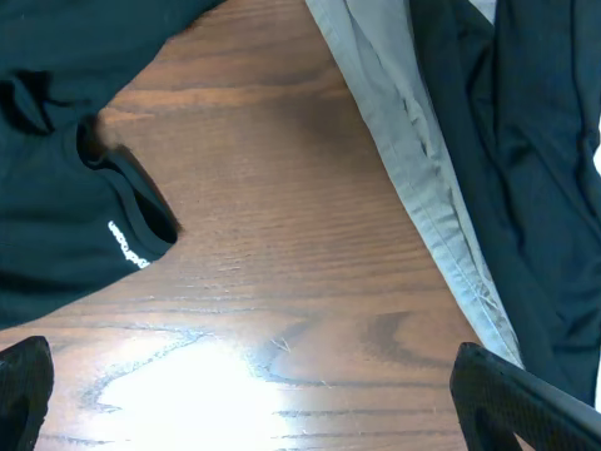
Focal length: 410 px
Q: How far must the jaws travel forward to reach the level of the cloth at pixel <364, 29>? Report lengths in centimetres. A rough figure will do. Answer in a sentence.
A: The fingertips would come level with the cloth at pixel <364, 29> after a forward move of 29 cm.
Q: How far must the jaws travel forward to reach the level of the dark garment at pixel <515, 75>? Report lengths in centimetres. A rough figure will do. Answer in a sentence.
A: The fingertips would come level with the dark garment at pixel <515, 75> after a forward move of 25 cm.
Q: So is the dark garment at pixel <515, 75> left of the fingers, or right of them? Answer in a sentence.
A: Relative to the end effector, the dark garment at pixel <515, 75> falls on the right.
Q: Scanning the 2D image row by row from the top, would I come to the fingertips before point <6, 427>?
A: Yes.
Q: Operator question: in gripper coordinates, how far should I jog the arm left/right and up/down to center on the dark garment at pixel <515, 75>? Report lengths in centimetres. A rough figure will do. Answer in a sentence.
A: The alignment correction needed for the dark garment at pixel <515, 75> in the tool frame is 20 cm to the right and 5 cm up.
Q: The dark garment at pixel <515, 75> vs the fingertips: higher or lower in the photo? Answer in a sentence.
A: In the photo, the dark garment at pixel <515, 75> appears higher than the fingertips.
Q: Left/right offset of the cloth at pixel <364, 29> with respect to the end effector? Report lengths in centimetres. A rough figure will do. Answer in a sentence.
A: Taken left-right from the claw, the cloth at pixel <364, 29> is located 9 cm to the right.
